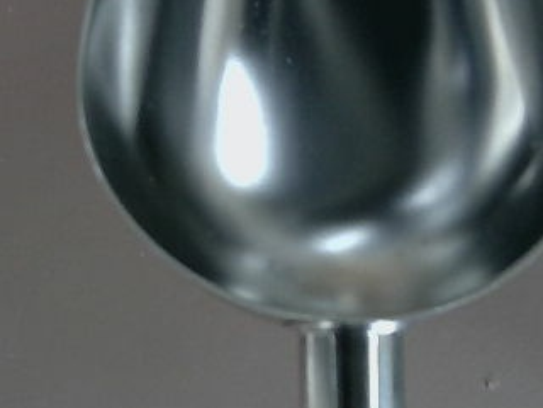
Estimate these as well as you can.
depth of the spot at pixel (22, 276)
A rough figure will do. 38 cm
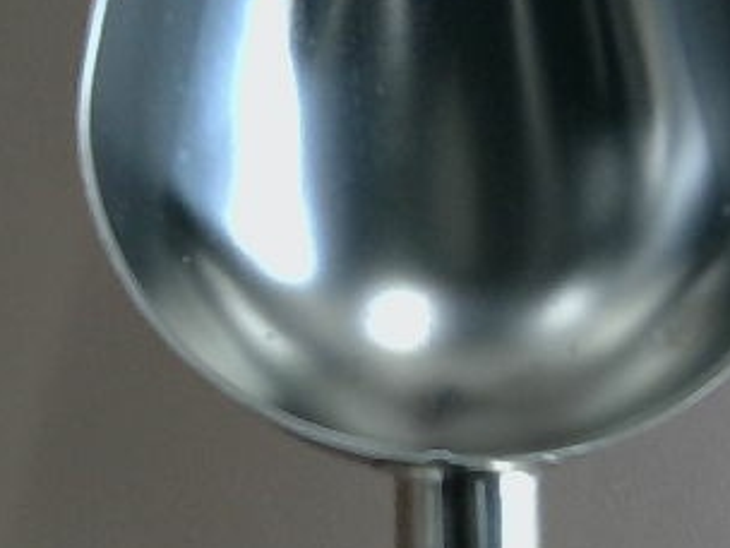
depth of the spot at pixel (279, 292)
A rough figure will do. 15 cm
